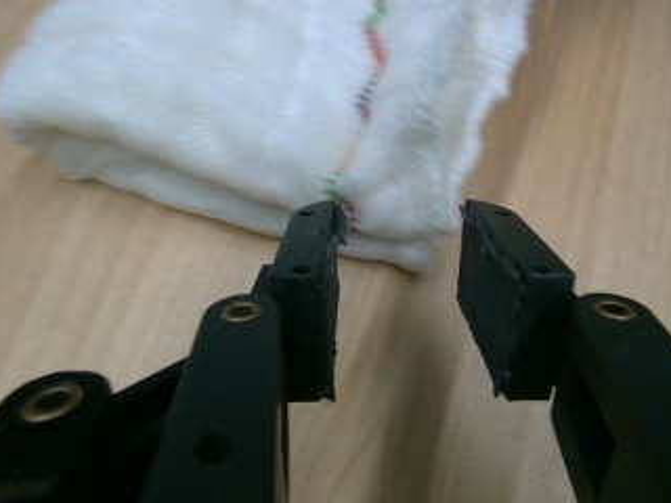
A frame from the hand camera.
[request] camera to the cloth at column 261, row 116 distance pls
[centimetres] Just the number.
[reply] 12.1
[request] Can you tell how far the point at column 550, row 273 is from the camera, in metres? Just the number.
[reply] 0.070
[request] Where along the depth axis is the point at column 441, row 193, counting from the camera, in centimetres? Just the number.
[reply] 9.9
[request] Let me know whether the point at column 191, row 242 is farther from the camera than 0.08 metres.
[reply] Yes.
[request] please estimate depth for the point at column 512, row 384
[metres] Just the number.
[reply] 0.076
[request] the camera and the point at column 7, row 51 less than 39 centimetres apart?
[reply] Yes.
